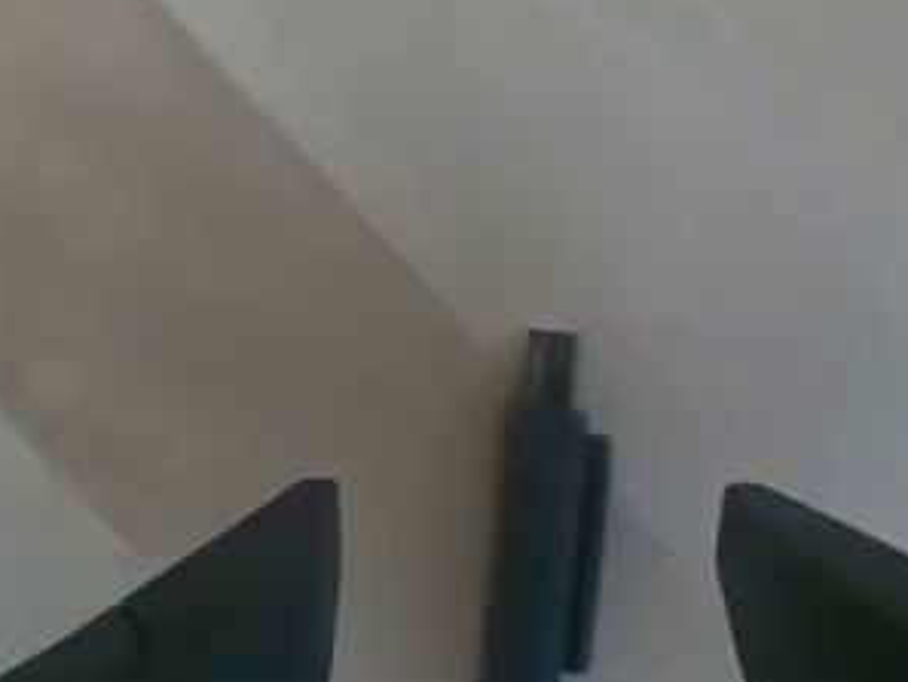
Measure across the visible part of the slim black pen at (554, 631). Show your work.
Physical size: about 1.3 cm
Endpoints: (488, 624), (592, 635)
Size in pixels = sqrt((592 - 488)^2 + (635 - 624)^2) = 105 px
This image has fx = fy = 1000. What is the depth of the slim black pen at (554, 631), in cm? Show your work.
Distance = focal length * physical size / size in pixels = 1000 * 1.3 / 105 = 12.4 cm
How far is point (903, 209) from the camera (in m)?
0.123
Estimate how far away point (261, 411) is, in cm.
12.1
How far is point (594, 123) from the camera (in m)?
0.120
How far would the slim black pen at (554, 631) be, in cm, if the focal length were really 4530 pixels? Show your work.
Distance = focal length * physical size / size in pixels = 4530 * 1.3 / 105 = 56.1 cm
